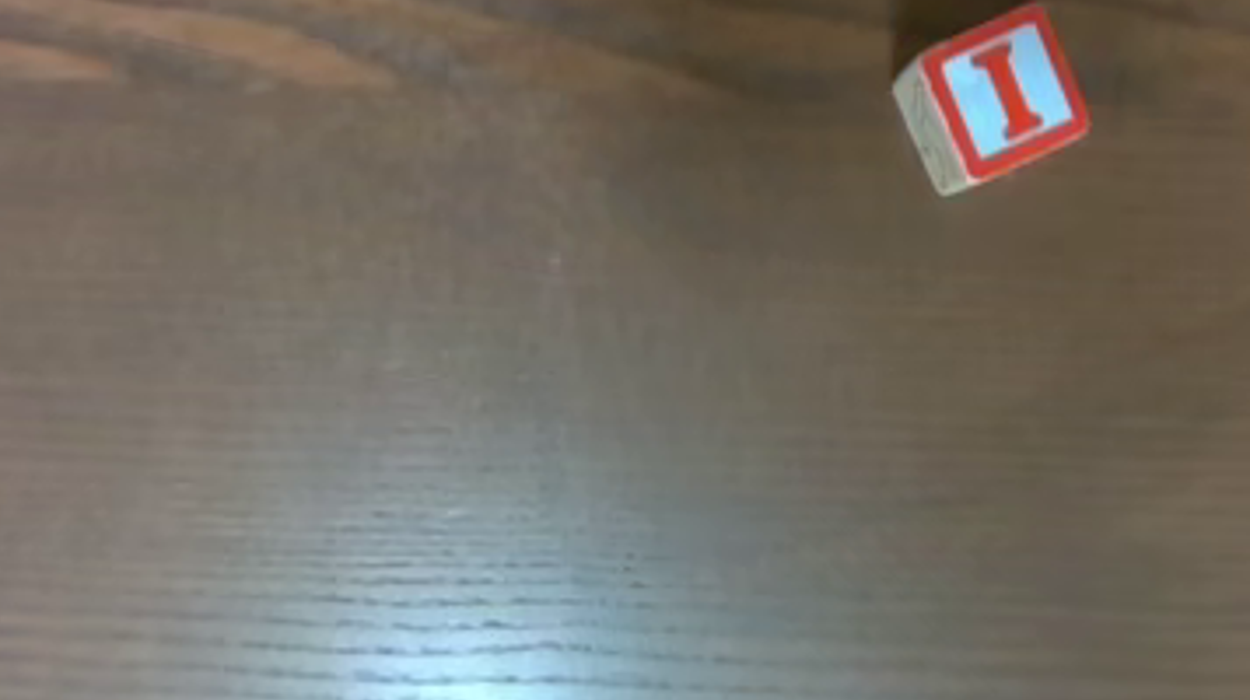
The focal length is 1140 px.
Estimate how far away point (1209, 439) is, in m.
0.29
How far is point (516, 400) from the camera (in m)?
0.27
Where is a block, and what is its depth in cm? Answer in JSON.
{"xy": [989, 103], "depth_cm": 24.2}
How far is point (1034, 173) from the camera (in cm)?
27.5
